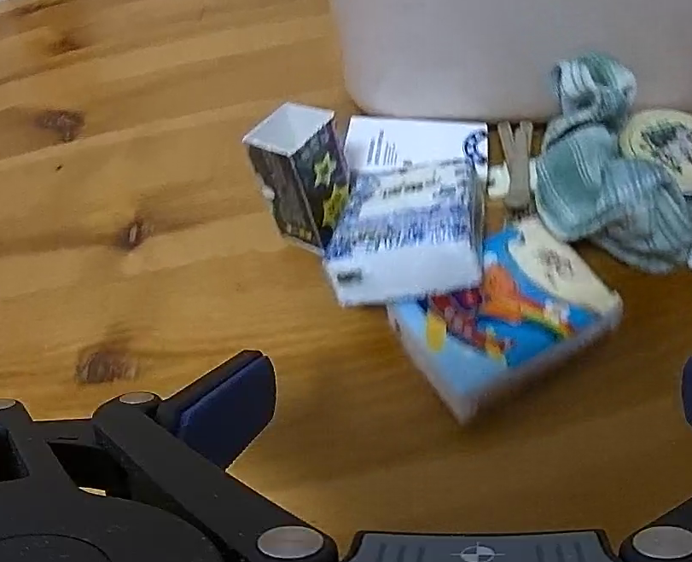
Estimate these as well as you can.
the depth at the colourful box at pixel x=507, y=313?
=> About 7.8 inches
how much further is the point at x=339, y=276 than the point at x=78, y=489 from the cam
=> About 5.0 inches
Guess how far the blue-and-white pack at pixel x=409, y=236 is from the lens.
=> About 7.6 inches
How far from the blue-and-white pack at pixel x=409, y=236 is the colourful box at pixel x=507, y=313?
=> About 1.6 inches
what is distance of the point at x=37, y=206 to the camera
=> About 11.3 inches
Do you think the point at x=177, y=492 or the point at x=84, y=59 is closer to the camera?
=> The point at x=177, y=492
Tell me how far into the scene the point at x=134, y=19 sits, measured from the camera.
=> About 15.1 inches
